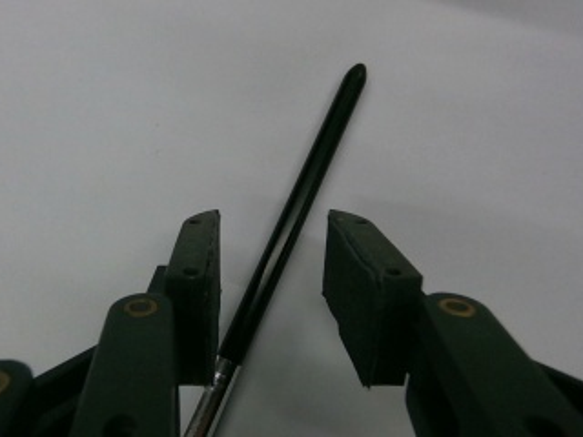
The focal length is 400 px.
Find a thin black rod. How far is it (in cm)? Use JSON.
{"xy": [250, 314], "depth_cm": 11.2}
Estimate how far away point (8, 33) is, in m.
0.141
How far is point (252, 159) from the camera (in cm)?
12.5
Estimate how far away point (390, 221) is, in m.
0.119
